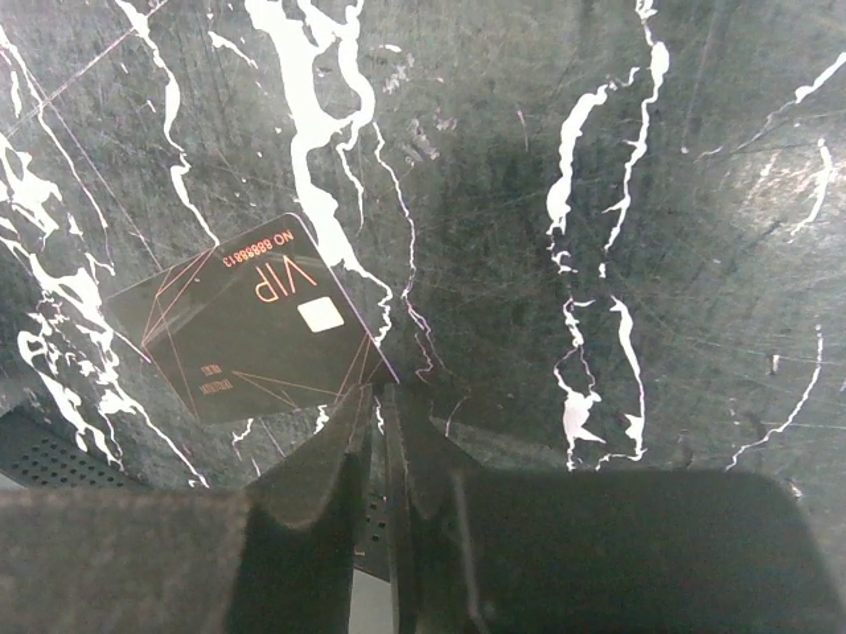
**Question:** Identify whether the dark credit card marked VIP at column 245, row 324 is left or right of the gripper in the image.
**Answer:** Confirmed: left.

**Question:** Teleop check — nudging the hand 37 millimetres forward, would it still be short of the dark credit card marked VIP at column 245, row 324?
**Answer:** no

